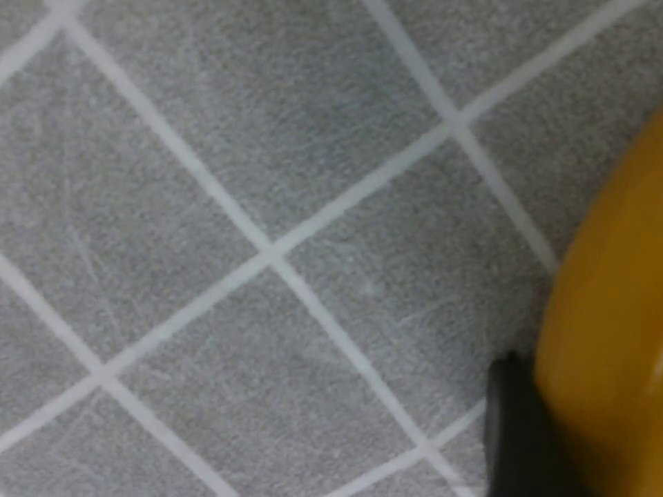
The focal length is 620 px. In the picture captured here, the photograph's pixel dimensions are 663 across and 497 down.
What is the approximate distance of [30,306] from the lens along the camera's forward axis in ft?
0.407

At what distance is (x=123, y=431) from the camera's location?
0.133 m

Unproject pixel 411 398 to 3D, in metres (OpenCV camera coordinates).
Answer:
(0.016, 0.031, 0.128)

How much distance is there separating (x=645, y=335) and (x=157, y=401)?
0.307 feet

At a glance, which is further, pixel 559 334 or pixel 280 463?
pixel 280 463

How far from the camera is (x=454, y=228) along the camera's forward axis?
11.6 centimetres

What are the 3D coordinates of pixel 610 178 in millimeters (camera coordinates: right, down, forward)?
(46, -11, 101)

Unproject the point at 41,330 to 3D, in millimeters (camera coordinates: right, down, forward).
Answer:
(-56, 16, 126)

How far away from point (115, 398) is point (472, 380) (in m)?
0.073

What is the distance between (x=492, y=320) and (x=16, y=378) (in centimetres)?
9.6

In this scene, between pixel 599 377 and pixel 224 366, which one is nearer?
pixel 599 377

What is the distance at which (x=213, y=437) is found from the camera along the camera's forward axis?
0.132 meters

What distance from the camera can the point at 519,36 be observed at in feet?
0.344

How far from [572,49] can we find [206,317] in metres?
0.083

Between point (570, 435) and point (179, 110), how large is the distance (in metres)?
0.082

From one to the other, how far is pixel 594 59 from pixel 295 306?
2.75 inches

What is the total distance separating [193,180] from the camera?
0.377 feet

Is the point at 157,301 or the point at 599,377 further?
the point at 157,301

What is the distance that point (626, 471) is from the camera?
81mm

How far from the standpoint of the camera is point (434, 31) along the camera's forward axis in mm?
105

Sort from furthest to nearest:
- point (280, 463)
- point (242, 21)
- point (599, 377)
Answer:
1. point (280, 463)
2. point (242, 21)
3. point (599, 377)

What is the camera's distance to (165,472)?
0.136 m

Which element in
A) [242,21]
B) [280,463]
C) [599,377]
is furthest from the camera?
[280,463]
